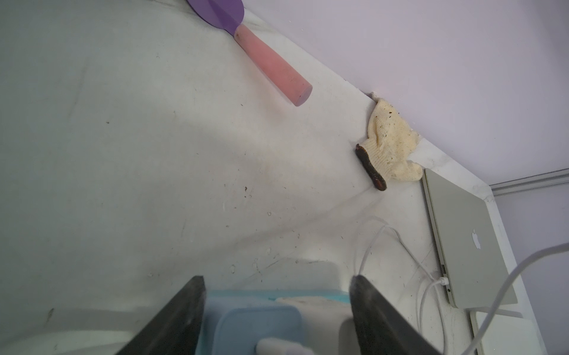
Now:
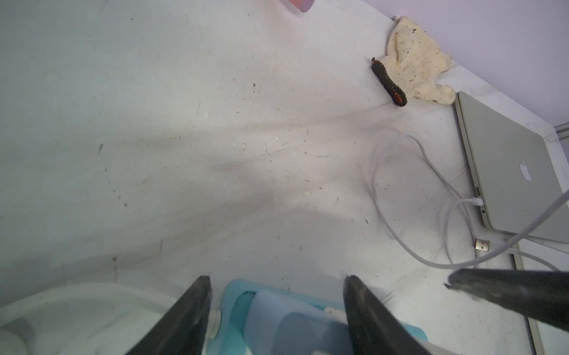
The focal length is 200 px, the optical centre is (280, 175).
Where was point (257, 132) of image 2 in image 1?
[247, 247]
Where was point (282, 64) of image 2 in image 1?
[274, 159]
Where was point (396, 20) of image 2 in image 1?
[374, 99]
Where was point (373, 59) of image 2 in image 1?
[357, 146]
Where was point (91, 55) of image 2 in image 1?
[49, 178]
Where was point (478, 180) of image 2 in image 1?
[443, 257]
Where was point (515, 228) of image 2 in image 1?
[473, 302]
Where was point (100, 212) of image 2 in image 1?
out of view
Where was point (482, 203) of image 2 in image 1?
[448, 282]
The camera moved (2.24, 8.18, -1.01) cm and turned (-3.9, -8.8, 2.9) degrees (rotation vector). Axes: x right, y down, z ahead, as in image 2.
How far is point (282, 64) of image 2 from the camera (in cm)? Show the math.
In image 1: (274, 159)
Lens distortion: small, but non-square pixels can throw off triangulation
Estimated depth ≈ 21.5 cm
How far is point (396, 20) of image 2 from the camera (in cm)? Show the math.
In image 1: (374, 99)
Lens distortion: small, but non-square pixels can throw off triangulation
Estimated depth ≈ 34.1 cm
